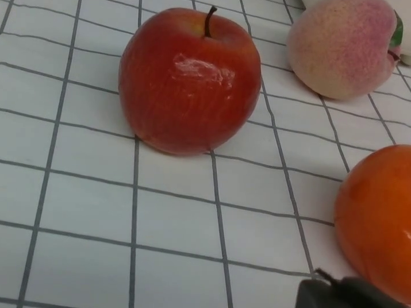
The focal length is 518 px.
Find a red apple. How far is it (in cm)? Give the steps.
Position in the image: (189, 81)
Endpoints: (186, 8), (193, 155)
Apparent size = sqrt((193 - 186)^2 + (155 - 8)^2) = 147 px
Actual size: about 7.7 cm
Depth = focal length * actual size / apparent size = 518 * 7.7 / 147 = 27.1 cm
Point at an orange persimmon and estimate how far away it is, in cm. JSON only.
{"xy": [408, 231], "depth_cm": 22.9}
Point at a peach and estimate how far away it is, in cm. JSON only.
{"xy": [342, 43], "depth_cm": 34.7}
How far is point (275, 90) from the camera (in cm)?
38.7
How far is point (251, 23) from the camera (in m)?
0.451
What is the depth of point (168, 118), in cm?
26.4
